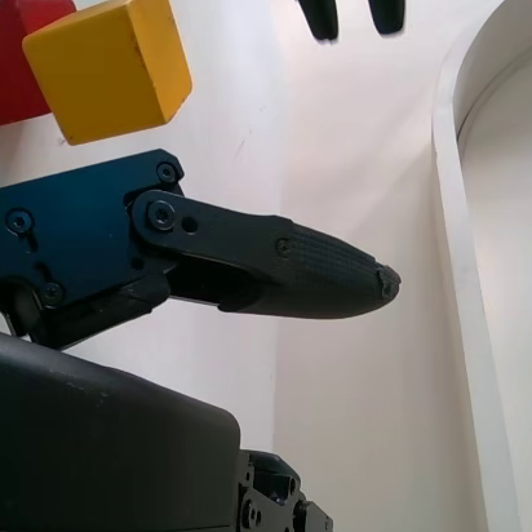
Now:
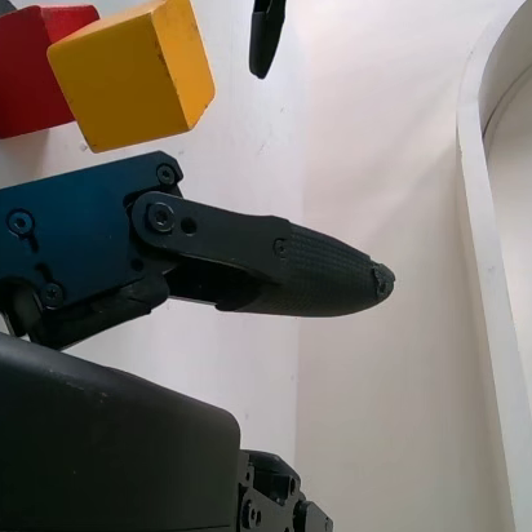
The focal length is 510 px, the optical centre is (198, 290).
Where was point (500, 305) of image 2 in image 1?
[474, 303]
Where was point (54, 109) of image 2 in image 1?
[30, 101]
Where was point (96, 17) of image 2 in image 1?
[72, 9]
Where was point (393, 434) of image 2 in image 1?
[370, 431]
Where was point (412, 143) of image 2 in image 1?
[389, 145]
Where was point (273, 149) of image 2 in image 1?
[252, 148]
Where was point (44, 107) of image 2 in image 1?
[19, 99]
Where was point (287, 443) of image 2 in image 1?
[267, 441]
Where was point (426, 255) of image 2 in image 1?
[403, 254]
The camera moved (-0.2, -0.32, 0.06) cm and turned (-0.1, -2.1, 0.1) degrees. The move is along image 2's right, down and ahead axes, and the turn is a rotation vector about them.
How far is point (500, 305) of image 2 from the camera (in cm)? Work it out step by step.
Same point in image 1: (474, 303)
Lens distortion: small
With the camera's turn undone = (474, 303) rotated by (0.1, 2.1, -0.1) degrees = (499, 302)
Shift in y = 302 - 305 = -3 px, too small to triangulate
Depth ~ 55.3 cm
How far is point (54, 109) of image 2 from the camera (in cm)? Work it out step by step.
Same point in image 1: (30, 101)
Lens distortion: small
With the camera's turn undone = (30, 101) rotated by (0.1, 2.1, -0.1) degrees = (50, 102)
Shift in y = 102 - 109 = -7 px, too small to triangulate
Depth ~ 21.8 cm
